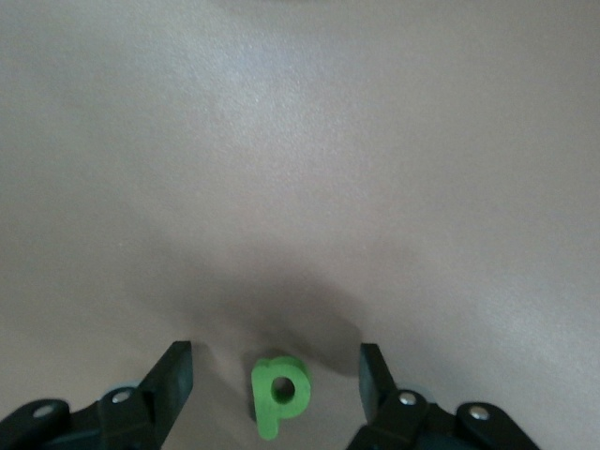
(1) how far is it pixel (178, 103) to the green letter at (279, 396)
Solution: 13.3 centimeters
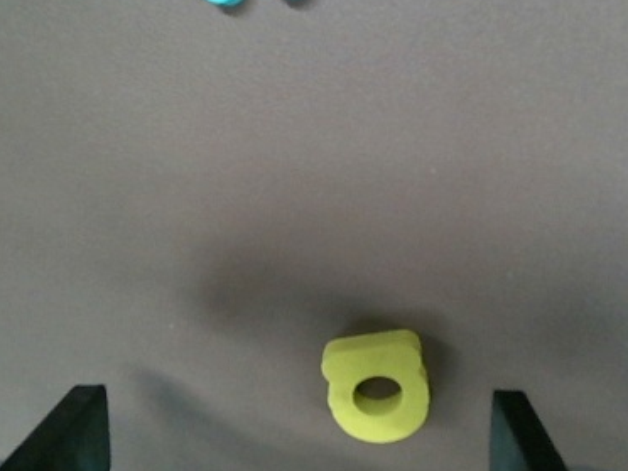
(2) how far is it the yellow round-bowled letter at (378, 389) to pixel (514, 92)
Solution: 7.9 centimeters
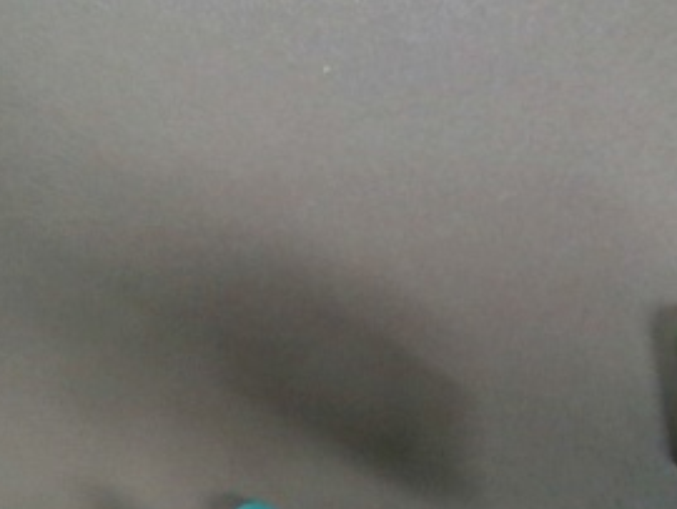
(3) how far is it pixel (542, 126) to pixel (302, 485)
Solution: 8.0 centimeters
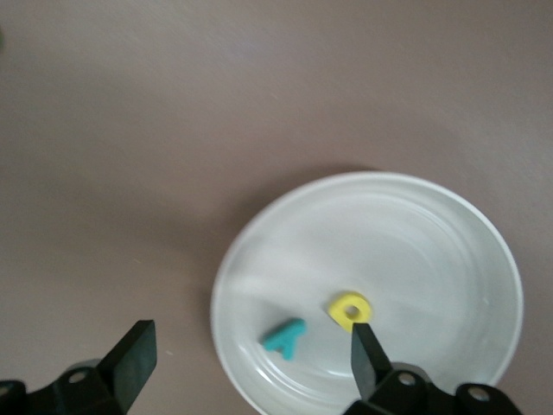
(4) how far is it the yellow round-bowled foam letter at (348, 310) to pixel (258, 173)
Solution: 11.5 centimeters
